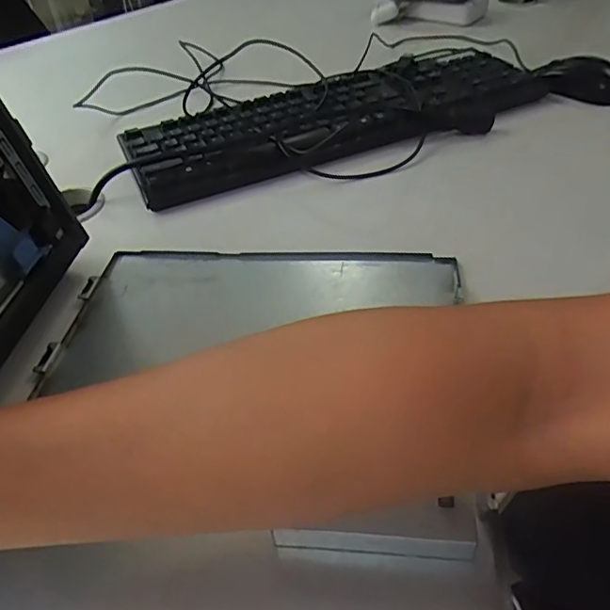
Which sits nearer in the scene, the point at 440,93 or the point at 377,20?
the point at 440,93

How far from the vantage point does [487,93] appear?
0.568 metres

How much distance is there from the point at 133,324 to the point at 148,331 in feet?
0.047

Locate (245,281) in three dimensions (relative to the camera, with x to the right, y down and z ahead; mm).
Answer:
(-44, -17, 403)

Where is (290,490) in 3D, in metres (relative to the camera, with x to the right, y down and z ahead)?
(-0.005, 0.063, 0.182)

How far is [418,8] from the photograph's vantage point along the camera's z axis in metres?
0.823

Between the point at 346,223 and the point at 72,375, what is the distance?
244 millimetres

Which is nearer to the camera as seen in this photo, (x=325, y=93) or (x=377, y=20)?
(x=325, y=93)

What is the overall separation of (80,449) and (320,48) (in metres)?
0.961

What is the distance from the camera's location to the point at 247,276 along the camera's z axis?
406 mm

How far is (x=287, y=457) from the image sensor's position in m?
0.179

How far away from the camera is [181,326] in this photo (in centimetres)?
37.8

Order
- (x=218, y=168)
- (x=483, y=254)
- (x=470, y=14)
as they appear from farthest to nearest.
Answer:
(x=470, y=14)
(x=483, y=254)
(x=218, y=168)

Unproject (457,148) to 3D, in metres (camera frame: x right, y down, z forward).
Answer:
(0.150, -0.155, 0.534)

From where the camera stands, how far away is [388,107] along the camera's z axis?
1.803 feet

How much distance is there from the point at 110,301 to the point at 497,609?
12.20 inches

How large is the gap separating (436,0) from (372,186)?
46.9cm

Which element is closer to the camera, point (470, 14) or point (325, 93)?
point (325, 93)

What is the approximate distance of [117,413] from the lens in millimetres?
180

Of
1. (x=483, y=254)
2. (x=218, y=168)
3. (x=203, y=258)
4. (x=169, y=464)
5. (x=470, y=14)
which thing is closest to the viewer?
(x=169, y=464)

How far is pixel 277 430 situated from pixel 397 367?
4.5 centimetres

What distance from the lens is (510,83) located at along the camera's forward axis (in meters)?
0.582

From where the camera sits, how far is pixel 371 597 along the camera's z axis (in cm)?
25.9
